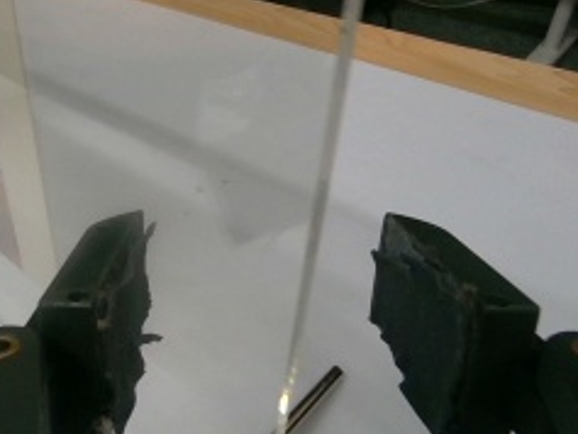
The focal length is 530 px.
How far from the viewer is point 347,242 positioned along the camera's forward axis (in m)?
0.260

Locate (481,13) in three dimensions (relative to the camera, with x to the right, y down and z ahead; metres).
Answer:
(0.623, -0.670, 1.874)

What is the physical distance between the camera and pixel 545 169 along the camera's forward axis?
0.983ft

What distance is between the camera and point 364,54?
0.433m

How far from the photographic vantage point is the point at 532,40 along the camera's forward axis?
68.65 inches

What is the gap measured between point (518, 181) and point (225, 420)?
0.194 meters

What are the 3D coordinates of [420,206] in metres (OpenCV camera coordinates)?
(0.064, -0.005, 0.279)

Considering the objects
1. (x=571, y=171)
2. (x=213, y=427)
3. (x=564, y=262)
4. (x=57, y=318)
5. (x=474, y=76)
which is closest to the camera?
(x=57, y=318)

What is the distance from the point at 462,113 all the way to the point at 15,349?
0.315 m

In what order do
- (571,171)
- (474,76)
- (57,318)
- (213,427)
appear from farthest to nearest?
(474,76)
(571,171)
(213,427)
(57,318)

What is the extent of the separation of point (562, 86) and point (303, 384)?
0.300 meters

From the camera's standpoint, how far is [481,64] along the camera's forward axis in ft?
1.369

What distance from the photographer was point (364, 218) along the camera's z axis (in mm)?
272

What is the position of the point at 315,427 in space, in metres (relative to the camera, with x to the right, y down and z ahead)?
(0.009, 0.078, 0.196)

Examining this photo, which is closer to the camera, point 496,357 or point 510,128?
point 496,357

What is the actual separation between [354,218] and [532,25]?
180.2 cm

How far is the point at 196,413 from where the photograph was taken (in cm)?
19.8

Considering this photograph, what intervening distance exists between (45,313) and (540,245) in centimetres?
24.1

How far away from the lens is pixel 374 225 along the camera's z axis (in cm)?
26.9

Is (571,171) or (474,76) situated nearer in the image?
(571,171)

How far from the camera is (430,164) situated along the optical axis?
0.990 ft

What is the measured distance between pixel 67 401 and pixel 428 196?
0.237m

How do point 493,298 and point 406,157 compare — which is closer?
point 493,298
